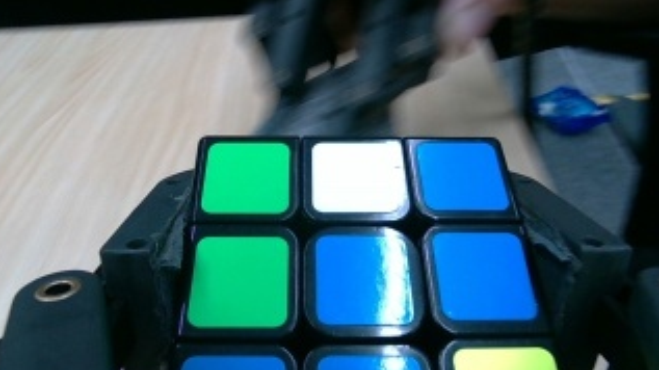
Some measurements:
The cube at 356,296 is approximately 0.018 m in width.
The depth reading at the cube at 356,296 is 0.073 m.
